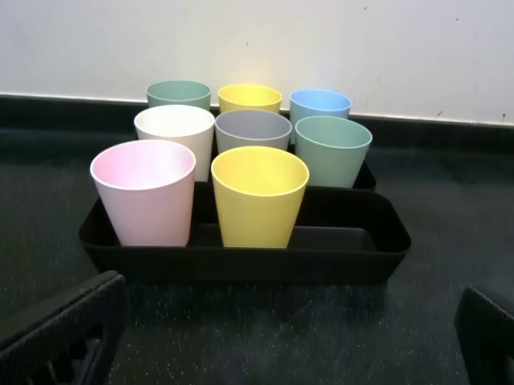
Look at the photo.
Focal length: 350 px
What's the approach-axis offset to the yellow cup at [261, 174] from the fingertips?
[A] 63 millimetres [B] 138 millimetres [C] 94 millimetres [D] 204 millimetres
[D] 204 millimetres
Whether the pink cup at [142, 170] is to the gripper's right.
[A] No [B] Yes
[A] No
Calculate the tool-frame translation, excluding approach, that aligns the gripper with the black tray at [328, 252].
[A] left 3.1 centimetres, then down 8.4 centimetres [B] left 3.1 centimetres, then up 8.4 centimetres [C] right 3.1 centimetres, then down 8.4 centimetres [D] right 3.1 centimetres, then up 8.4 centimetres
[C] right 3.1 centimetres, then down 8.4 centimetres
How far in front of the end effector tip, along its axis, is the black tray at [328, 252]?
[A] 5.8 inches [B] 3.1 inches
[A] 5.8 inches
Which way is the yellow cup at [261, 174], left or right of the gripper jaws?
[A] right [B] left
[B] left
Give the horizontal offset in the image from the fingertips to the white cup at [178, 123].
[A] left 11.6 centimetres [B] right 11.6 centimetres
[A] left 11.6 centimetres
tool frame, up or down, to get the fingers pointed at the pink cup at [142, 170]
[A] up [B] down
[B] down
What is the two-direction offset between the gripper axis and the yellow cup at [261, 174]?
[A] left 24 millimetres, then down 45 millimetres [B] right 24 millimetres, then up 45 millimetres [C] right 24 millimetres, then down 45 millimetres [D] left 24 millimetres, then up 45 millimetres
[A] left 24 millimetres, then down 45 millimetres
